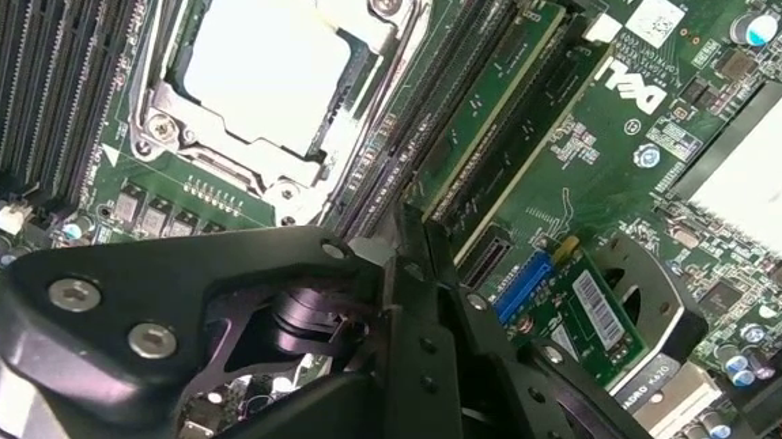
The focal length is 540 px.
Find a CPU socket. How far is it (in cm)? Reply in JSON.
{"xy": [278, 50], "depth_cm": 16.2}
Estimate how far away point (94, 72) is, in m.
0.172
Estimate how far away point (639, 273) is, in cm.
14.9
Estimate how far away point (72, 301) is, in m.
0.072
